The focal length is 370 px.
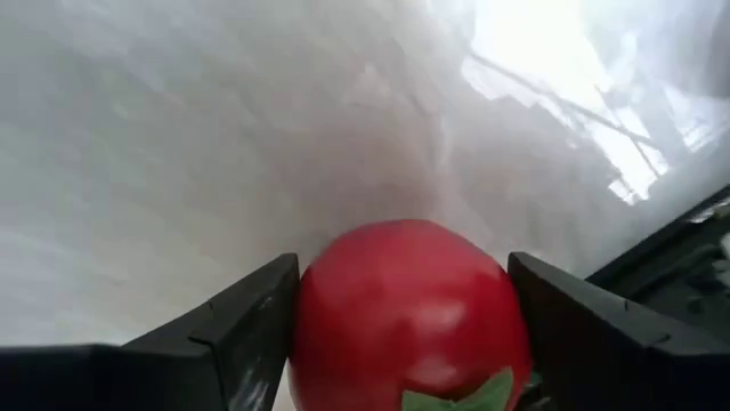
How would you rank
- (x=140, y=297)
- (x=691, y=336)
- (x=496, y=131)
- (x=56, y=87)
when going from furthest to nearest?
1. (x=140, y=297)
2. (x=496, y=131)
3. (x=56, y=87)
4. (x=691, y=336)

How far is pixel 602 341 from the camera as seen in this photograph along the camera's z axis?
2.68 inches

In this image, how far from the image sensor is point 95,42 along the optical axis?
3.72 inches

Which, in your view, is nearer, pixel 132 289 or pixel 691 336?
pixel 691 336

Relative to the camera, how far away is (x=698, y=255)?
0.16 meters

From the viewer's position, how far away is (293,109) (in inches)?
4.43

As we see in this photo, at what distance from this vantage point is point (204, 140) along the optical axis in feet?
0.37

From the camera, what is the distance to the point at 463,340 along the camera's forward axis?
7.9 cm

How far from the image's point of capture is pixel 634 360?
0.06 m

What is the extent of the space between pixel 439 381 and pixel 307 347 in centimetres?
3.1

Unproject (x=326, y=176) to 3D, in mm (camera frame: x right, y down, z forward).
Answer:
(-15, -11, 128)

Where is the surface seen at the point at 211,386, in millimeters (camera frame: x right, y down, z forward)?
(-26, 29, 60)

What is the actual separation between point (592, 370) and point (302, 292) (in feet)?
0.21

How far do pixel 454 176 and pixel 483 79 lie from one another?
0.04 m

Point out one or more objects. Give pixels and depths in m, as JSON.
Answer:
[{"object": "red tomato", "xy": [408, 314], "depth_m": 0.079}]

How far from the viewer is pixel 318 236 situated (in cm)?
14.3

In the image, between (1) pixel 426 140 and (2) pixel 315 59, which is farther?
(1) pixel 426 140

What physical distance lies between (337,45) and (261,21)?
0.068 ft
